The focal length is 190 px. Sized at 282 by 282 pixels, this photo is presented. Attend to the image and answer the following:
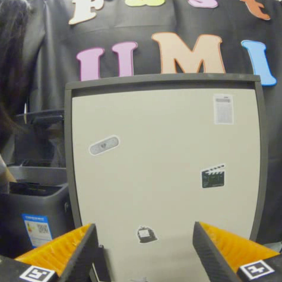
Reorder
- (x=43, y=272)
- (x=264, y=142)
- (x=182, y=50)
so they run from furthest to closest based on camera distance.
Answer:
(x=182, y=50), (x=264, y=142), (x=43, y=272)

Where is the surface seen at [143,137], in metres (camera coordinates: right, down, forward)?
(0.003, -0.006, 0.281)

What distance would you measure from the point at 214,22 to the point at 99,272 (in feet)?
3.30

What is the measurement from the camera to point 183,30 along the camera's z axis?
2.079ft

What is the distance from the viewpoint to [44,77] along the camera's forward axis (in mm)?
694

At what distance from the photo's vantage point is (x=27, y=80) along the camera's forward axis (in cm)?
67.6

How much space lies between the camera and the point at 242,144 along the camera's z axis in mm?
269

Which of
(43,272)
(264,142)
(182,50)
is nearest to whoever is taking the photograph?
(43,272)

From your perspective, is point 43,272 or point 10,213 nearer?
point 43,272

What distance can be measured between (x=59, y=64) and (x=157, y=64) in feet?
1.31

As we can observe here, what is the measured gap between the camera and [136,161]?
0.28 m

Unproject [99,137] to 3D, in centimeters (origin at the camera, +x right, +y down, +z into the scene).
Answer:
(-6.3, -0.6, 28.5)

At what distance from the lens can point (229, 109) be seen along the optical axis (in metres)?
0.27

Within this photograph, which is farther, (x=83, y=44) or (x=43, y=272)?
(x=83, y=44)

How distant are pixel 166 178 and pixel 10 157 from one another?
2.246 feet

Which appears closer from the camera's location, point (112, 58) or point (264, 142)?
point (264, 142)

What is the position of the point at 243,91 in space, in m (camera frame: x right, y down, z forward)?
(0.158, -0.090, 0.264)

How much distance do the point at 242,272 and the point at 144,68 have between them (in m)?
0.69

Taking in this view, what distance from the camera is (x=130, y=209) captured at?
0.933 feet

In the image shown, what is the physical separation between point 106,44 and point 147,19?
8.11 inches

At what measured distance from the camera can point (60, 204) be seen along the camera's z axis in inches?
12.88

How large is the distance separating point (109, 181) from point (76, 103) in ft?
0.48

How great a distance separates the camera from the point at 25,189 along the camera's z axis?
34.9 centimetres
